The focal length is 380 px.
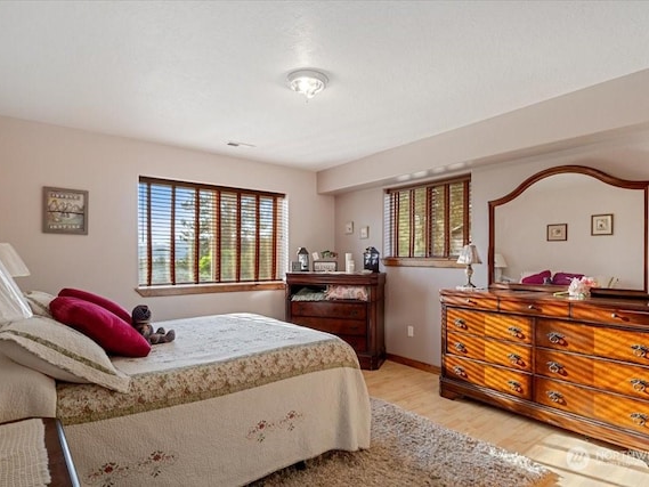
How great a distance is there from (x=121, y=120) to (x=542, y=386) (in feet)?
12.6

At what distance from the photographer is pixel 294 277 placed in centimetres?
445

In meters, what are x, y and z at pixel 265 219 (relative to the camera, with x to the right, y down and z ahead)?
(-0.74, -0.30, 4.75)

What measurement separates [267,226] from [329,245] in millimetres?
943

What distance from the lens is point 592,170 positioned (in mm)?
2853

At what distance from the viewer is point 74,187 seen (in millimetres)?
3353

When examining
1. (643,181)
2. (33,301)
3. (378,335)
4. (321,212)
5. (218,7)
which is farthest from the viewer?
(321,212)

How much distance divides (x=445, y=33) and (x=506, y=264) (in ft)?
7.11

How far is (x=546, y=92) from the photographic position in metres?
2.64

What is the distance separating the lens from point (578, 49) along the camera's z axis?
81.7 inches

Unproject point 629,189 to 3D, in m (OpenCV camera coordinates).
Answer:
(2.14, -0.38, 2.69)

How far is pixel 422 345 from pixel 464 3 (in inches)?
130

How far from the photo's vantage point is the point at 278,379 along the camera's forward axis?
206cm

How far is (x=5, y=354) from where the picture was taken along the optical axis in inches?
59.2

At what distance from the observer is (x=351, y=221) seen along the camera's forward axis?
5.03 metres

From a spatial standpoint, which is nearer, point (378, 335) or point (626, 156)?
point (626, 156)

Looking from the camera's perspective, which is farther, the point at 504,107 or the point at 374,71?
the point at 504,107

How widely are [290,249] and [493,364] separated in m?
2.70

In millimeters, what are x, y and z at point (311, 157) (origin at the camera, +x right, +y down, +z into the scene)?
(-145, -985, 4377)

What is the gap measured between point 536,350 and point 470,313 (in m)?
0.55

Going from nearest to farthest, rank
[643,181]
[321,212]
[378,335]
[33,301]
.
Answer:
[33,301] < [643,181] < [378,335] < [321,212]

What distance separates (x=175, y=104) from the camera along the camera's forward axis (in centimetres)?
280

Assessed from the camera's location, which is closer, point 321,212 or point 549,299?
point 549,299
